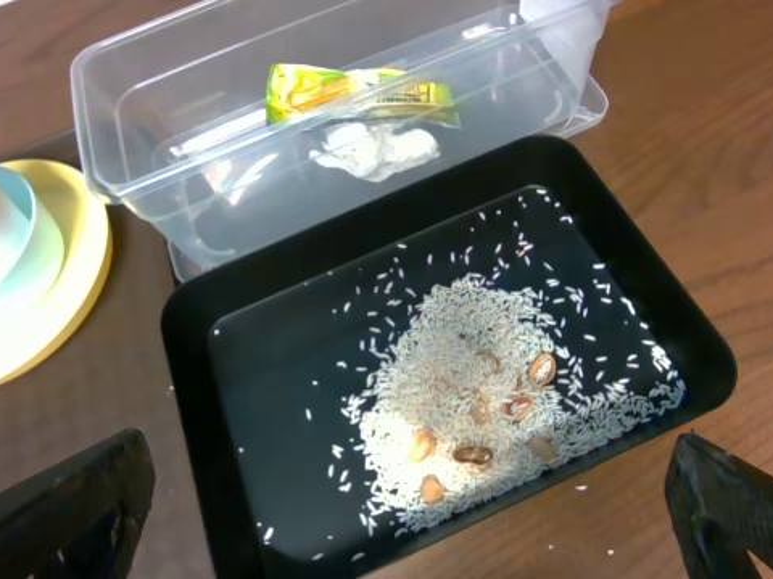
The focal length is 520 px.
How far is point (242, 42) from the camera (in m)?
0.35
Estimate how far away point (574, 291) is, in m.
0.31
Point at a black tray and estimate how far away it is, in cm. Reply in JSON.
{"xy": [266, 298], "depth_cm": 33.7}
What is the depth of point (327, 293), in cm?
33.4
